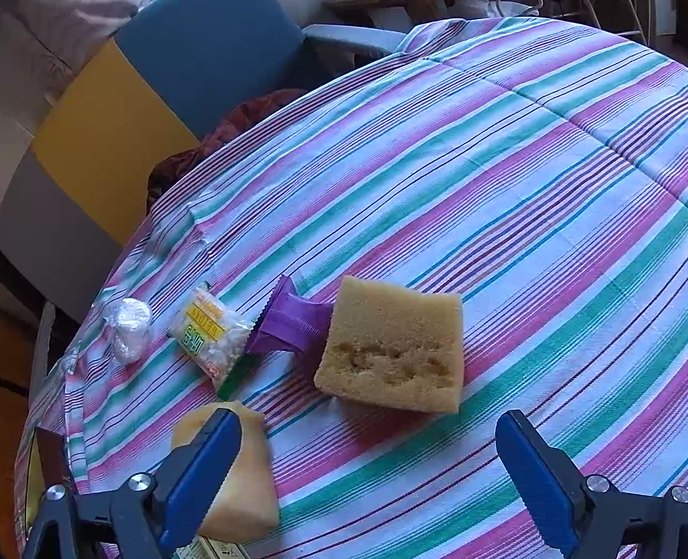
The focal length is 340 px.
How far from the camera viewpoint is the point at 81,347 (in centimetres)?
37.5

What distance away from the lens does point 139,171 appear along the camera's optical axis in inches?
29.23

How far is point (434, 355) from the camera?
0.472 ft

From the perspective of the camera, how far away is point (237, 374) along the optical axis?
220 mm

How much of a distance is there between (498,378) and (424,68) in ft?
1.152

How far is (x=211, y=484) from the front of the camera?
0.081 meters

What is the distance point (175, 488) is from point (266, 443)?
5.29 inches

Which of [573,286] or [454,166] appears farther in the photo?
[454,166]

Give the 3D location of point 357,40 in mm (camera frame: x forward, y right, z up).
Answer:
(507, 15, 447)

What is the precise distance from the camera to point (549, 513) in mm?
58

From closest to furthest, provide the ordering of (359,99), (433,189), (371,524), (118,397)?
(371,524), (433,189), (118,397), (359,99)

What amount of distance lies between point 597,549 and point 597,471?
98 mm

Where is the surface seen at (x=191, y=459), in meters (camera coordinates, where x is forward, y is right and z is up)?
(0.077, -0.044, -0.049)

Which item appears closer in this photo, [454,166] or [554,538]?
[554,538]

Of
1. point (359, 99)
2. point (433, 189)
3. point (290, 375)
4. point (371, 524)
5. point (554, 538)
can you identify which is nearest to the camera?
point (554, 538)

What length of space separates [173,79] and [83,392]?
28.07 inches

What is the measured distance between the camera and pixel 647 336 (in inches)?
4.62

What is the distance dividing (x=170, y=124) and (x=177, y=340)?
2.304 feet

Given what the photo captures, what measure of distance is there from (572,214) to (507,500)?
0.168m

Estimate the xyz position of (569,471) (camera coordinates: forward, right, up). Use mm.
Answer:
(62, 59, -49)

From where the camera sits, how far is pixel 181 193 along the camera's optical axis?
1.311 feet

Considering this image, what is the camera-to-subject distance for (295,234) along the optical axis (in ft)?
0.893
